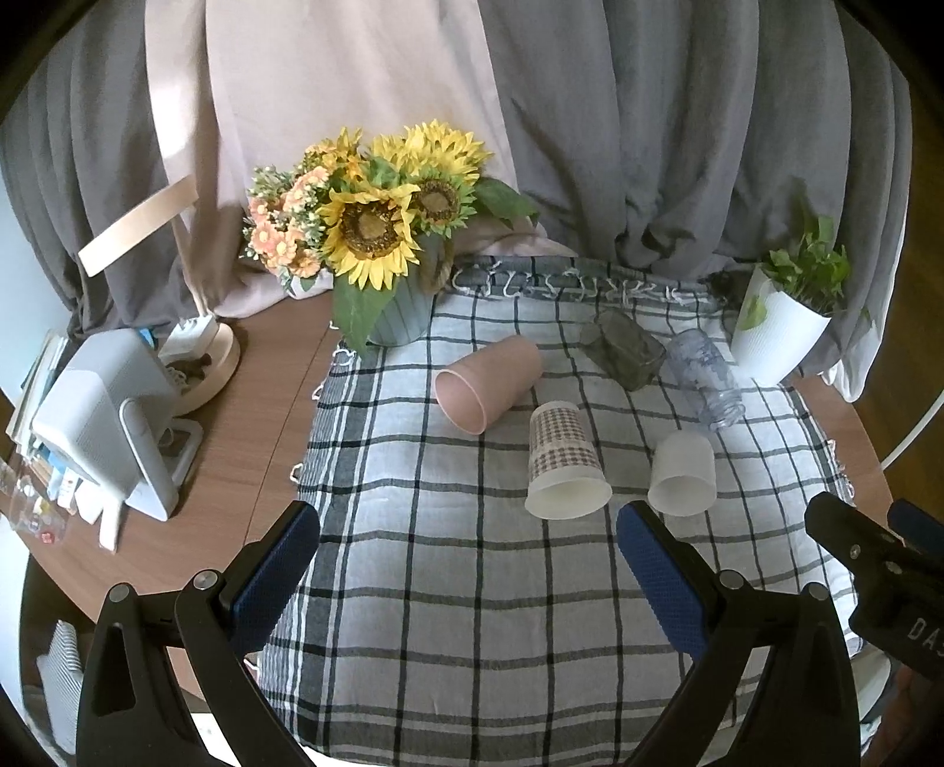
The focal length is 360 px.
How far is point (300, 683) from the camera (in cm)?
21.4
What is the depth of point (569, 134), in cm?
35.9
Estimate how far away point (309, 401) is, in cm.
42.4
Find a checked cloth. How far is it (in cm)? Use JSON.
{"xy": [474, 589], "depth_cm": 28.0}
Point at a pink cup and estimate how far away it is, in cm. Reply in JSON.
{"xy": [485, 382], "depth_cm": 34.5}
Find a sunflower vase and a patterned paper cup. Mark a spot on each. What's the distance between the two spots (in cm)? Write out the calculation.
Sunflower vase: pixel (382, 236), depth ~ 28.6 cm
Patterned paper cup: pixel (564, 461), depth ~ 28.5 cm
Offset in the image plane ~ 24.5 cm
Depth offset = 28.6 - 28.5 = 0.1 cm
Total distance = sqrt(offset in the image plane**2 + depth offset**2) = sqrt(24.5**2 + 0.1**2) = 24.5 cm
